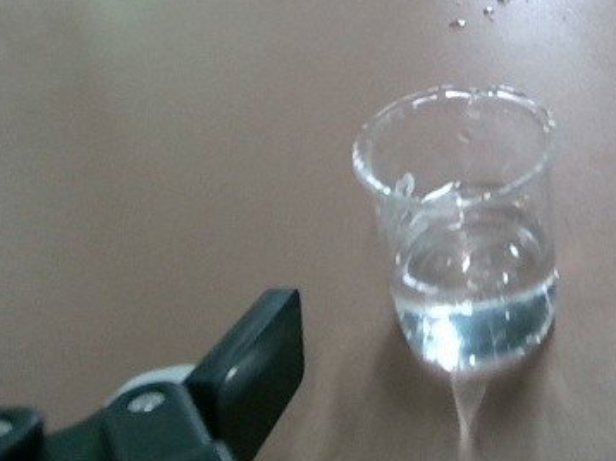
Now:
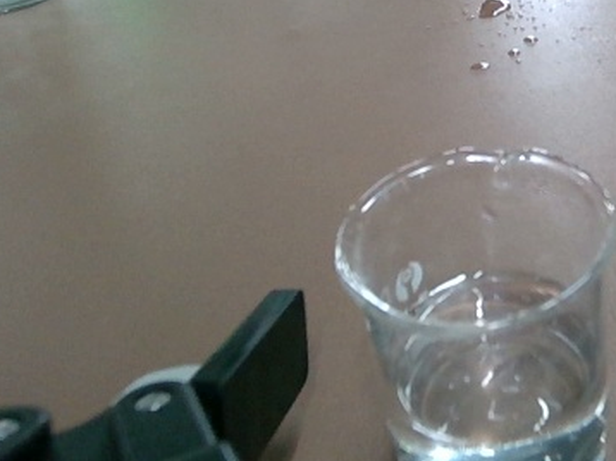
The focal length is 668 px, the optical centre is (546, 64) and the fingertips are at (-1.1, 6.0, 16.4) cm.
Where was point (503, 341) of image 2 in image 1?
[477, 232]
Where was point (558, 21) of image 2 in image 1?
out of view
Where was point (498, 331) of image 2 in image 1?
[471, 210]
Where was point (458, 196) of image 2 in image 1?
[441, 124]
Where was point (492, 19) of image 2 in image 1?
out of view
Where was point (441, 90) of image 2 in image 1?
[422, 45]
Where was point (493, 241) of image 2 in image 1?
[468, 158]
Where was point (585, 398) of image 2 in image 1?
[535, 268]
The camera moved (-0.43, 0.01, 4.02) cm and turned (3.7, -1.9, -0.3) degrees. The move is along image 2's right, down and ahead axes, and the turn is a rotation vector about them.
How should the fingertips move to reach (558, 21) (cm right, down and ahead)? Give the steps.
Match in image 1: out of view, so can't triangulate
Estimated depth ~ 38.6 cm
Right of the camera = (x - centre x) * depth / focal length = (558 - 546) * 38.6 / 668 = 0.7 cm
Down from the camera = (y - centre y) * depth / focal length = (21 - 64) * 38.6 / 668 = -2.5 cm
From the fingertips = (right, down, depth) - fingertips = (0.7, -2.5, 38.6) - (-1.1, 6.0, 16.4) = (1.8, -8.5, 22.2) cm
Is that point where the fingertips would close? no
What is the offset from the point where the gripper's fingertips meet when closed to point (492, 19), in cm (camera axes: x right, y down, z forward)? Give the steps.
Match in image 1: out of view, so can't triangulate
Estimated depth ~ 39.5 cm
Right of the camera = (x - centre x) * depth / focal length = (492 - 546) * 39.5 / 668 = -3.2 cm
Down from the camera = (y - centre y) * depth / focal length = (19 - 64) * 39.5 / 668 = -2.7 cm
From the fingertips = (right, down, depth) - fingertips = (-3.2, -2.7, 39.5) - (-1.1, 6.0, 16.4) = (-2.1, -8.7, 23.1) cm
Is that point where the fingertips would close? no
